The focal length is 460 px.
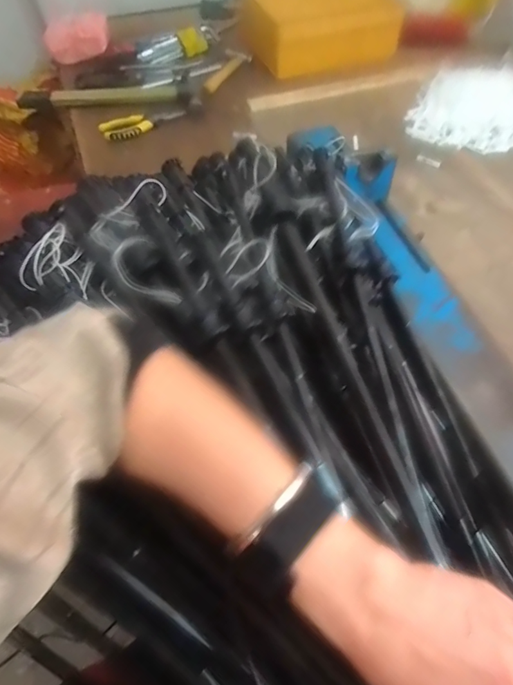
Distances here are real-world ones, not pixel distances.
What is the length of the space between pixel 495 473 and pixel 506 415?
0.059 meters

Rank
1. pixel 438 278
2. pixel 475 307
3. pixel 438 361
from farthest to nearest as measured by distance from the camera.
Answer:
1. pixel 475 307
2. pixel 438 278
3. pixel 438 361

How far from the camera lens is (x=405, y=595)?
22.4cm

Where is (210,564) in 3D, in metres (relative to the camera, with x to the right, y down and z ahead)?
(-0.034, 0.169, 0.348)

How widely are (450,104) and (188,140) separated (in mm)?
485

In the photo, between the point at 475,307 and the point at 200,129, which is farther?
the point at 200,129

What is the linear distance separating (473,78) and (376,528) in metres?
0.906

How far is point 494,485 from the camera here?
38.6 cm

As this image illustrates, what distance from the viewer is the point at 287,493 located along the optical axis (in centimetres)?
24.0

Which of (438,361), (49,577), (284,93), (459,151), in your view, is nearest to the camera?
(49,577)

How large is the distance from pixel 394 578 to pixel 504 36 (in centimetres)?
113.2

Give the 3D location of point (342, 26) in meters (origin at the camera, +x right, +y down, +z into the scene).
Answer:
(0.169, -0.607, 0.902)

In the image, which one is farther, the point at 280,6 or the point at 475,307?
the point at 280,6

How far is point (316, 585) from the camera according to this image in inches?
8.75

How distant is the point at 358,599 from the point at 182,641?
0.180 m

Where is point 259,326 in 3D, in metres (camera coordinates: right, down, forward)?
(0.004, -0.012, 0.376)

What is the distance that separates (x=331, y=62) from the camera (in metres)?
0.920

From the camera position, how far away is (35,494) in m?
0.203

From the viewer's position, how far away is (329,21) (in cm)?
89.2

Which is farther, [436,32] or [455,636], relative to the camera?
[436,32]

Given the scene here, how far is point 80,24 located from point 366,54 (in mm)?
557

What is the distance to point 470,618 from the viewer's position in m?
0.221

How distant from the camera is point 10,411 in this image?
205 millimetres
